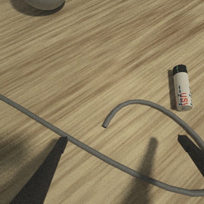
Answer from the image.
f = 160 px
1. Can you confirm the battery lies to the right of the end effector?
yes
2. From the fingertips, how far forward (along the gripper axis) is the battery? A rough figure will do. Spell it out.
forty-nine millimetres
